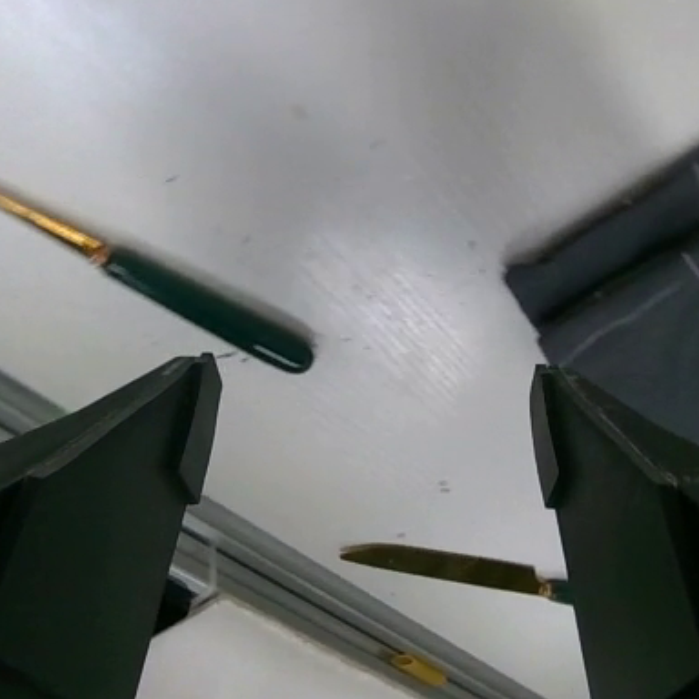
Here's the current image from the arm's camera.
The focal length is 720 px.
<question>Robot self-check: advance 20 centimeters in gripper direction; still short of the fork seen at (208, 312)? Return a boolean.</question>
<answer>false</answer>
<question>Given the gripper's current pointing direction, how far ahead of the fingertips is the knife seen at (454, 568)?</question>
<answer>4.4 centimeters</answer>
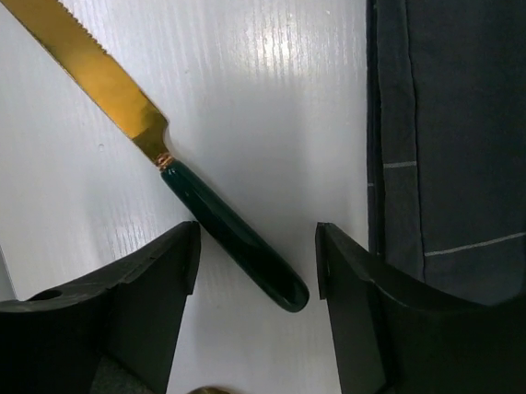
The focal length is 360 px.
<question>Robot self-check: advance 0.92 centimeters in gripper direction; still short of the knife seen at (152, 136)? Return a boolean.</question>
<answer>true</answer>
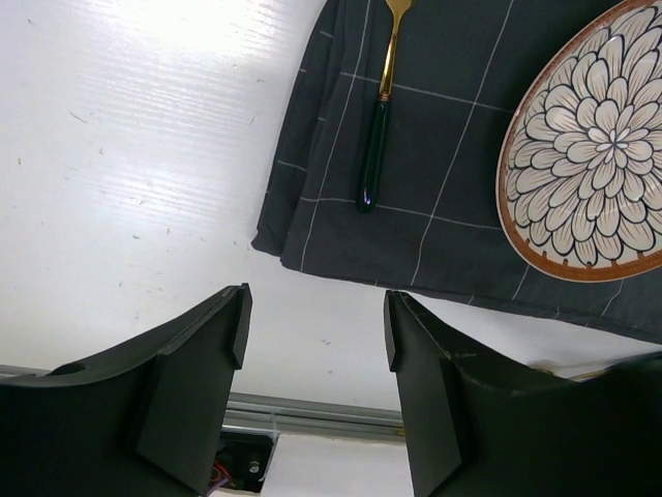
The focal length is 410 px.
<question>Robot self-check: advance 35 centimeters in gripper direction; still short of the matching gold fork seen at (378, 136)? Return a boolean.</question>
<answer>false</answer>
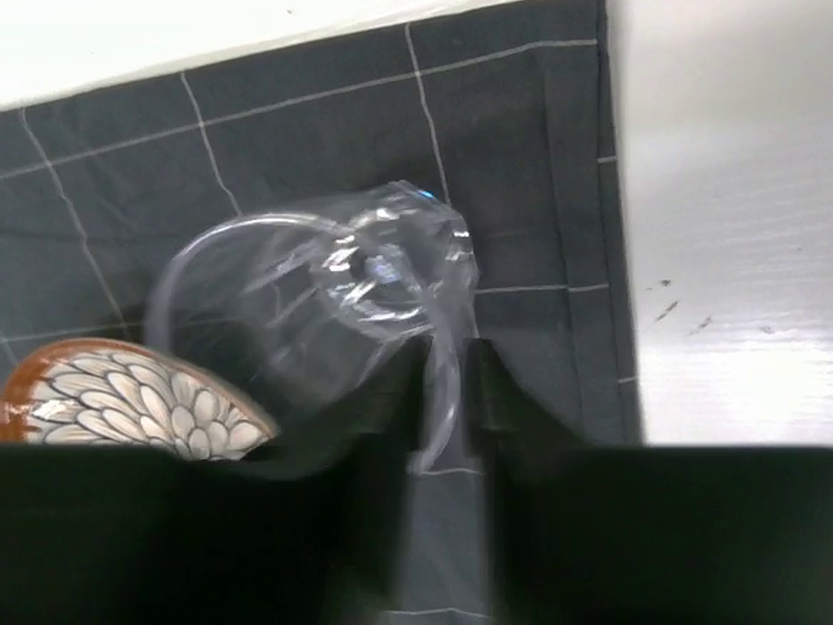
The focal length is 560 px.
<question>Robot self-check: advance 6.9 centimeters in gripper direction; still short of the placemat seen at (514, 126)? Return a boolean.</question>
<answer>true</answer>
